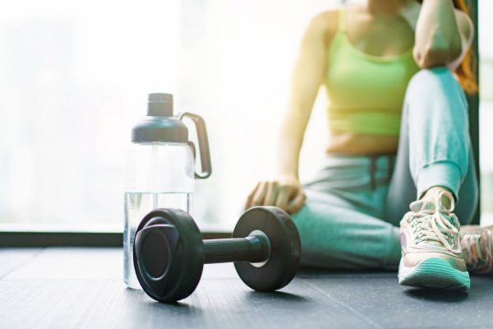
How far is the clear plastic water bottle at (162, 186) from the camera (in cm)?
109.5
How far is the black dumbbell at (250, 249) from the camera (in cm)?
95.6
